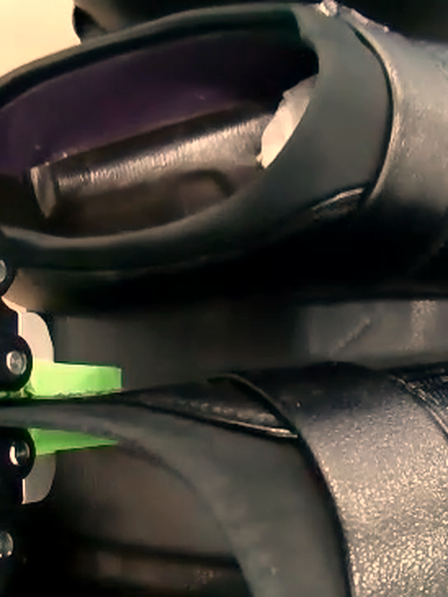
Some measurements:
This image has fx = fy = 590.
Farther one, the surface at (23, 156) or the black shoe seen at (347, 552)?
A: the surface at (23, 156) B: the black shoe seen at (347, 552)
A
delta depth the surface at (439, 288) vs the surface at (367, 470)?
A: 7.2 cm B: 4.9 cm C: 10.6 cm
A
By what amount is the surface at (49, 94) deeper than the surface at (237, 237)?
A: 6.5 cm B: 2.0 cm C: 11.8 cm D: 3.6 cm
D
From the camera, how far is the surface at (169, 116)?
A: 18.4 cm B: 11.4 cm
A
